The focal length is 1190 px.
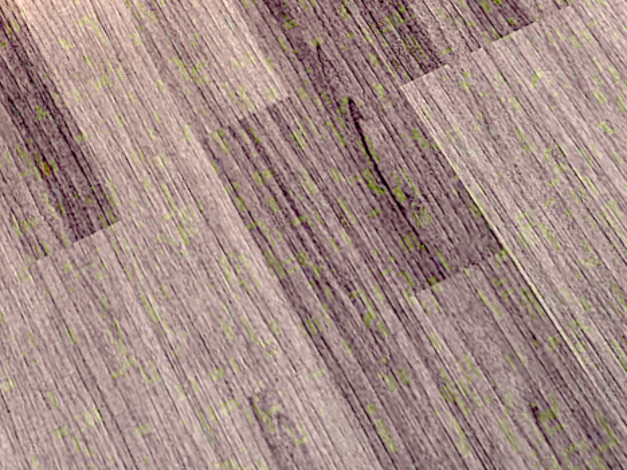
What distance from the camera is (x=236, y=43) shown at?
146 cm

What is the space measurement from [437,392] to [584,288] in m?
0.20

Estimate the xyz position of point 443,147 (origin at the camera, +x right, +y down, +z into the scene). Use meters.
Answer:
(0.15, -0.10, 1.39)

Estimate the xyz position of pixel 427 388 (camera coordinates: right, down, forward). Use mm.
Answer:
(120, 163, 1279)

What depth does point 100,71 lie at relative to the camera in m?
1.44

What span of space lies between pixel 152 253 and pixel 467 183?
0.37 meters

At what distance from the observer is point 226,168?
4.55 ft

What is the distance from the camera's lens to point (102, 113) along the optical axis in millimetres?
1422

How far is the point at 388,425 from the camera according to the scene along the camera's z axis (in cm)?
127

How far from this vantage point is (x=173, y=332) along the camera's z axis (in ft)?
4.30

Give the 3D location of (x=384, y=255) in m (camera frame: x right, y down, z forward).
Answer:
(0.08, 0.02, 1.34)

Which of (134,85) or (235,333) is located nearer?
(235,333)

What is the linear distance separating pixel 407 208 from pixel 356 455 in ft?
0.95

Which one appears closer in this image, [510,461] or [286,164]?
[510,461]

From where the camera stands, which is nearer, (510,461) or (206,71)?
(510,461)

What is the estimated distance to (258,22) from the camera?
1.47 metres

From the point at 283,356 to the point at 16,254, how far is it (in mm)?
333

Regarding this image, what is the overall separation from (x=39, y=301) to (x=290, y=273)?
0.94 feet

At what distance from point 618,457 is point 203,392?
0.43 metres

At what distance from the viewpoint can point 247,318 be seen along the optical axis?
1.31 meters

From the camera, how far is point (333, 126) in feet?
4.61
